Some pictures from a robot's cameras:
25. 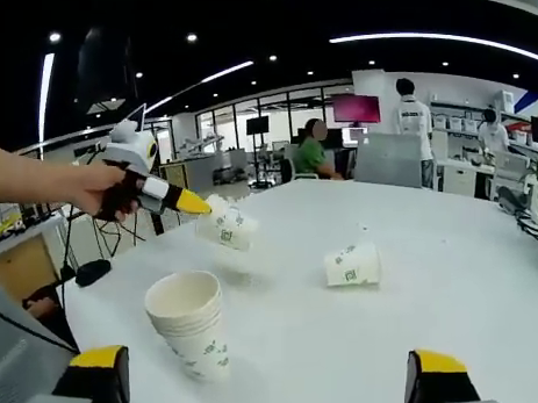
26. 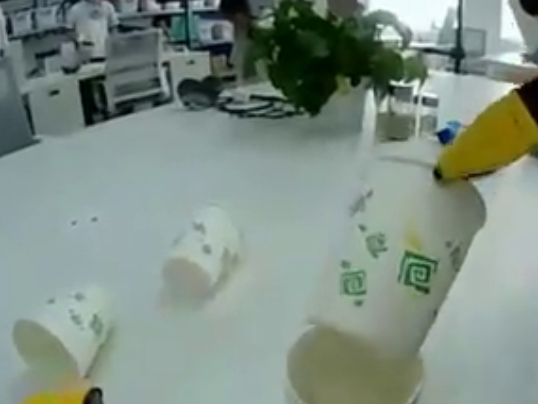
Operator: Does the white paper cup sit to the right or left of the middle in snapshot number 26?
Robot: Right.
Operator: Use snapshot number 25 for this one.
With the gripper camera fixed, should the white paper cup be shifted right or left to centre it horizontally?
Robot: Left.
